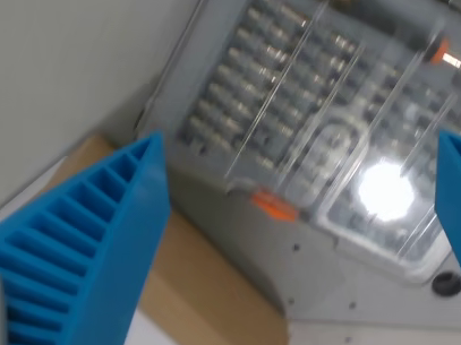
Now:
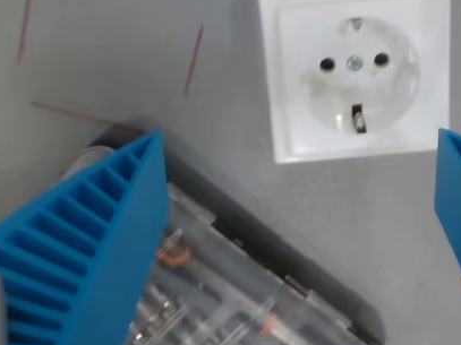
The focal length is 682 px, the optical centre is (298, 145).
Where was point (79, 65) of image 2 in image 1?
out of view
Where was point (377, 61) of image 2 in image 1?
out of view
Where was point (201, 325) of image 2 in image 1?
[377, 64]
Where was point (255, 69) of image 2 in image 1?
out of view
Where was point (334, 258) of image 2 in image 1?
out of view
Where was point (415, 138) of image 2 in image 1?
out of view
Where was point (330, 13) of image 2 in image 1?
out of view
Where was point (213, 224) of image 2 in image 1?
out of view
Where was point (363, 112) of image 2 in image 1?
out of view
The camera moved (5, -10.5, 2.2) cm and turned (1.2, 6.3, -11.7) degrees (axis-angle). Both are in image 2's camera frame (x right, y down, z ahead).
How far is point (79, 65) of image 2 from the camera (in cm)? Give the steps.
In image 1: out of view, so can't triangulate
Depth by eye ≈ 27.1 cm
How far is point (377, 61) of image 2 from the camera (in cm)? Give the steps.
In image 1: out of view, so can't triangulate
Depth by eye ≈ 23.9 cm
